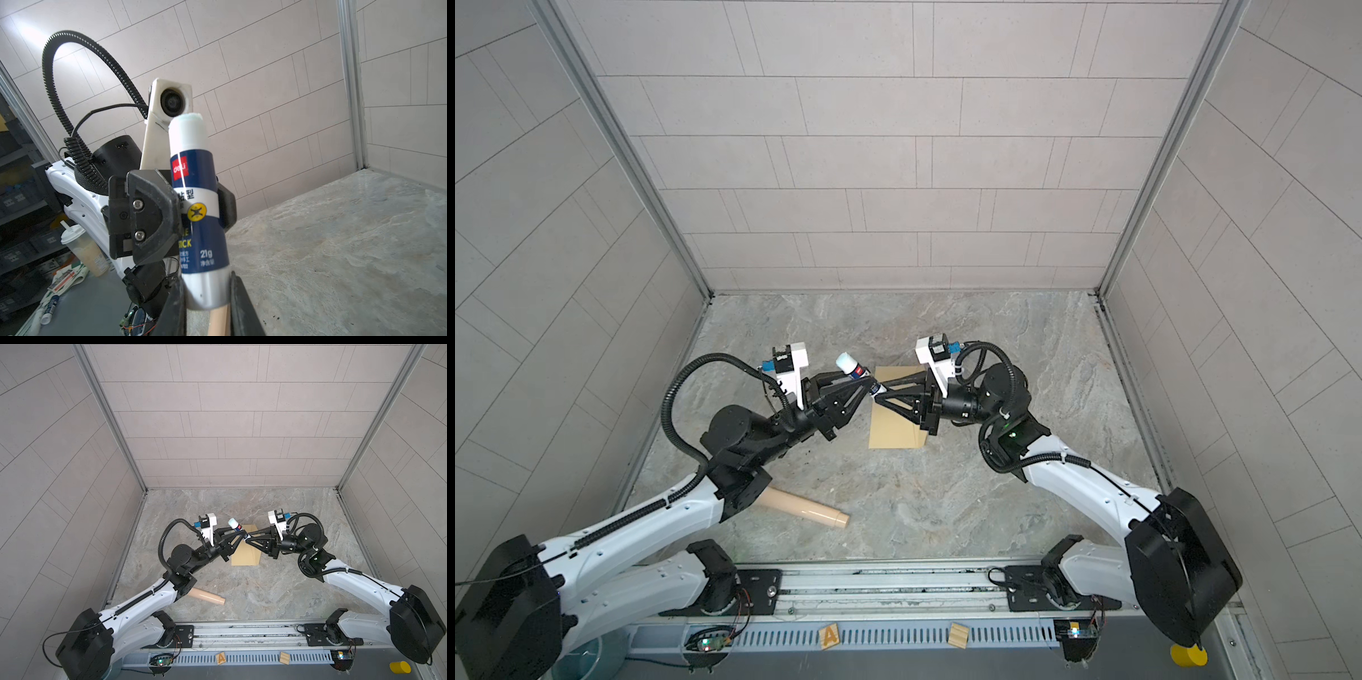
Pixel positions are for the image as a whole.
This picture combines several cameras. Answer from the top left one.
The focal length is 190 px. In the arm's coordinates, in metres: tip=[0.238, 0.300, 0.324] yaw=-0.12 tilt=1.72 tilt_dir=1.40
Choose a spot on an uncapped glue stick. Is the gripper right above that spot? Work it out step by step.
Uncapped glue stick: pixel (195, 163)
Where the gripper would land: (207, 289)
Error right in the picture: about 0.012 m, ignoring height (the point only appears left of the landing spot because of the viewpoint)
Error up in the picture: about 0.021 m
Picture right, in the arm's axes = (cos(yaw), sin(yaw)) = (cos(-0.12), sin(-0.12)) = (0.993, -0.120)
Picture up, in the arm's axes = (-sin(yaw), cos(yaw)) = (0.120, 0.993)
Move = error right * picture right + error up * picture up = 0.012 * (0.993, -0.120) + 0.021 * (0.120, 0.993) = (0.014, 0.019) m
Target = tip + move = (0.238, 0.300) + (0.014, 0.019) = (0.252, 0.319) m
Length of the move = sqrt(0.014^2 + 0.019^2) = 0.024 m
Lined up (within 0.02 m)? 0.024 >= 0.02, so no
